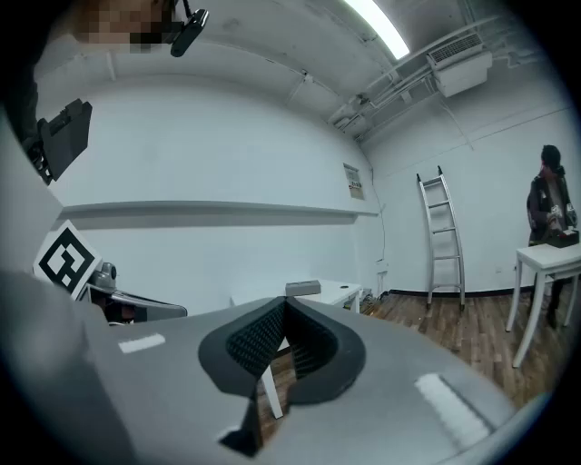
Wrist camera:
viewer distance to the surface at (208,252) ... 96 cm
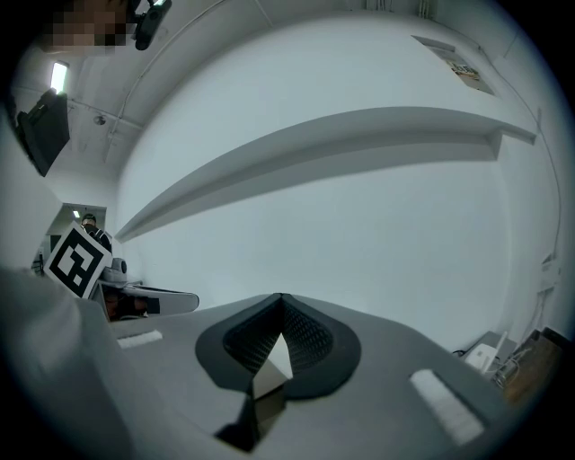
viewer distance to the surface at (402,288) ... 41 cm
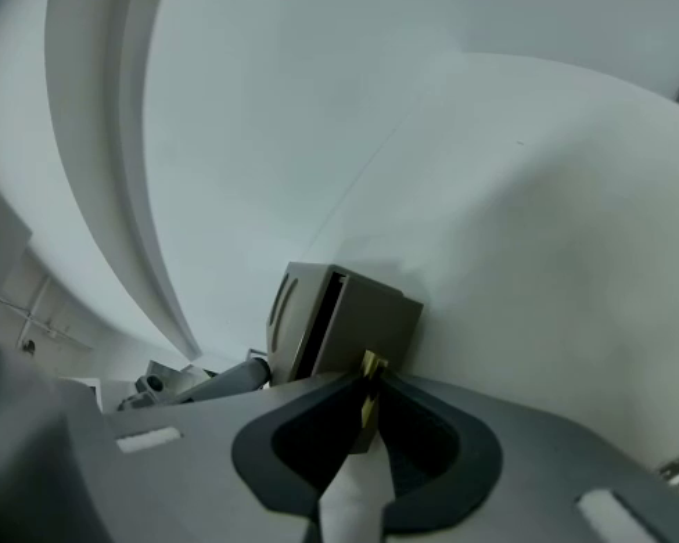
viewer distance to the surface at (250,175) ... 48 cm
